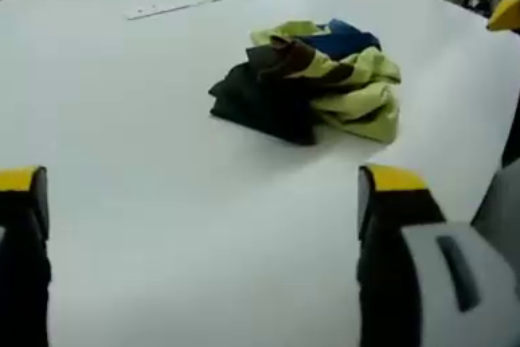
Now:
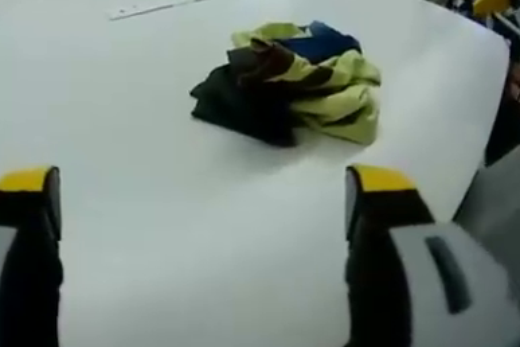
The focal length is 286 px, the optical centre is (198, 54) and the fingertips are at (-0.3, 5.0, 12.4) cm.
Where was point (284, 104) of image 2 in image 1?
[305, 102]
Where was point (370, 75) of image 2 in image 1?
[390, 73]
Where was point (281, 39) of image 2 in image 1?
[301, 36]
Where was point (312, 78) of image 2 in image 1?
[333, 75]
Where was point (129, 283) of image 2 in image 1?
[133, 279]
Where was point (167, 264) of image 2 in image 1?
[174, 261]
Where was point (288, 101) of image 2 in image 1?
[308, 98]
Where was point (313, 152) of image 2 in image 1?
[333, 151]
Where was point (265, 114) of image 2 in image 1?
[285, 112]
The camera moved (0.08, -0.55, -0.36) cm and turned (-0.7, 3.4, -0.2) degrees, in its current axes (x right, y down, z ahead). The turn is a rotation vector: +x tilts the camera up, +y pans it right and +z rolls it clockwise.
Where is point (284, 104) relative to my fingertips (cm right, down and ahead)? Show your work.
Match in image 1: (305, 102)
Lens distortion: small
Corrected for the turn = (305, 102) rotated by (0.7, -3.4, 0.2) degrees = (286, 98)
Parallax in y = 98 - 104 = -6 px, too small to triangulate
Depth ≈ 26.0 cm
Right of the camera ≈ 8.2 cm
Down from the camera ≈ 4.8 cm
From the fingertips = (right, down, depth) - fingertips = (8.2, 4.8, 26.0) - (-0.3, 5.0, 12.4) = (8.5, -0.2, 13.6) cm
Would closing now pinch that exact spot? no
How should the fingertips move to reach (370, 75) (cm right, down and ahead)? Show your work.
Match in image 1: (390, 73)
Lens distortion: too large to triangulate
Depth ≈ 25.6 cm
Right of the camera ≈ 17.7 cm
Down from the camera ≈ 2.2 cm
From the fingertips = (right, down, depth) - fingertips = (17.7, 2.2, 25.6) - (-0.3, 5.0, 12.4) = (18.0, -2.8, 13.2) cm
Would closing now pinch that exact spot? no
